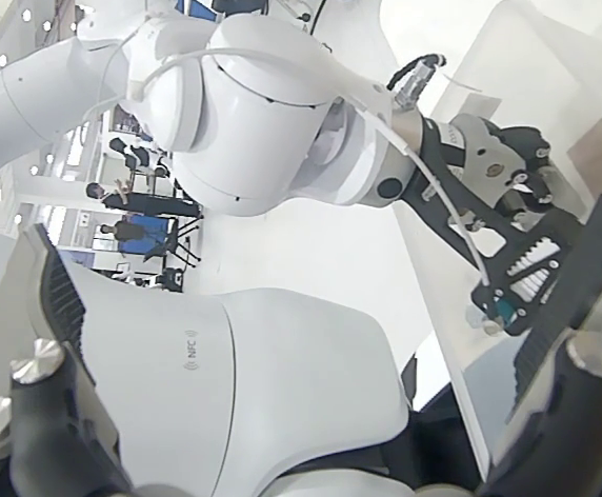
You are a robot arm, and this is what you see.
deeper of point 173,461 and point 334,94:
point 173,461
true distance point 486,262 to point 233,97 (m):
0.157
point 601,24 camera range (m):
0.363
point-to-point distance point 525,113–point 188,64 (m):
0.299
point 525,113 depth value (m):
0.414
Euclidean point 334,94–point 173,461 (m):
0.342
